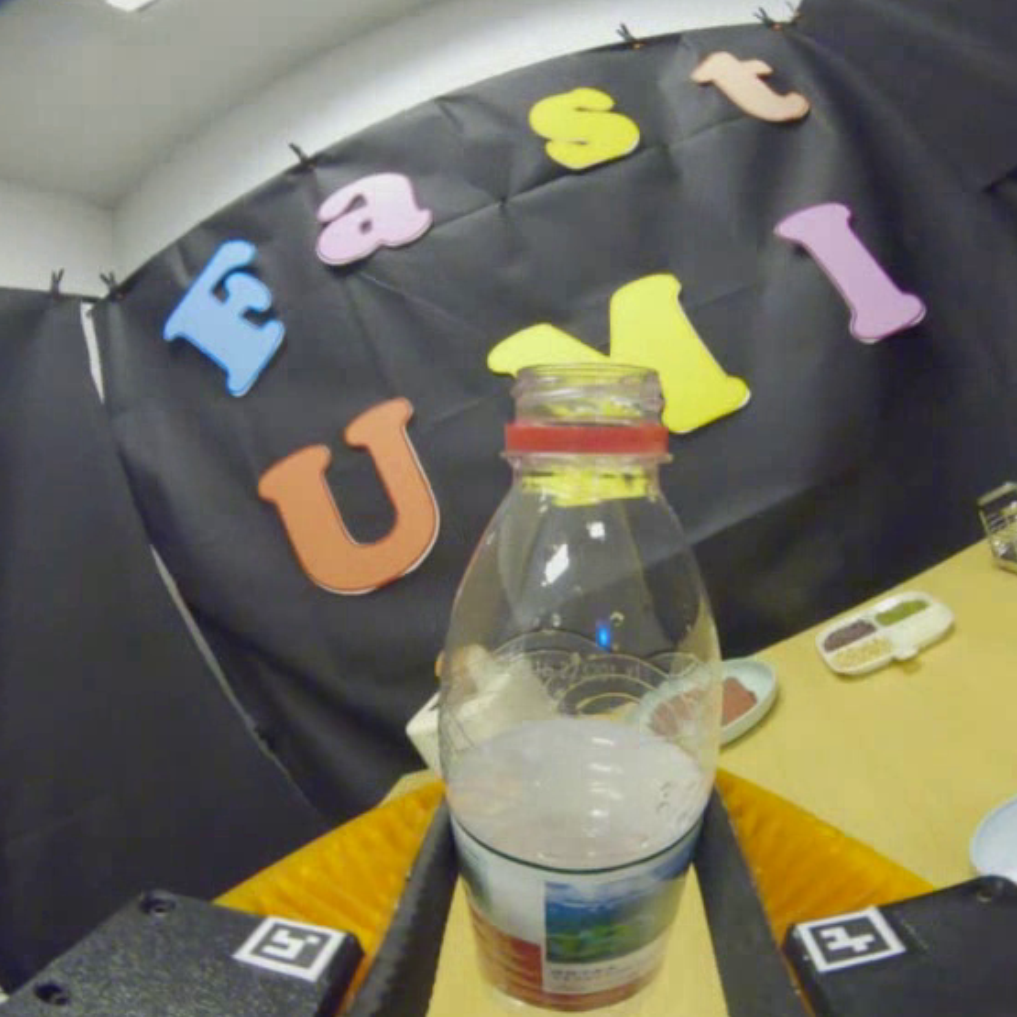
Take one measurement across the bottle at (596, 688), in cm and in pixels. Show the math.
True size ≈ 5.2 cm
Edges: (442, 688), (719, 688)
Apparent size = 719 - 442 = 277 px
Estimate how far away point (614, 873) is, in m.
0.100
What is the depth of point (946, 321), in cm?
81.8
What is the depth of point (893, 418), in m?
0.842
